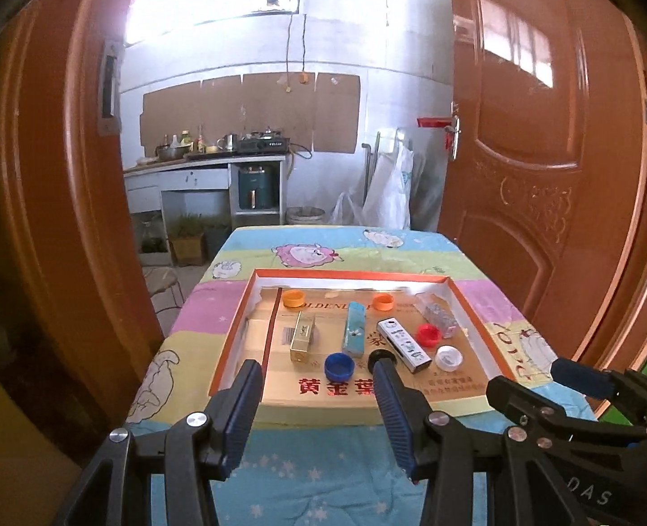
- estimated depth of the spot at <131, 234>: 9.4 inches.
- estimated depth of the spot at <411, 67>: 68.6 inches.
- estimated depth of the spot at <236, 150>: 61.3 inches.
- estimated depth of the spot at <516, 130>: 23.9 inches.
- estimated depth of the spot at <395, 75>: 70.0 inches.
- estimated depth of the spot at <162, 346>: 11.0 inches.
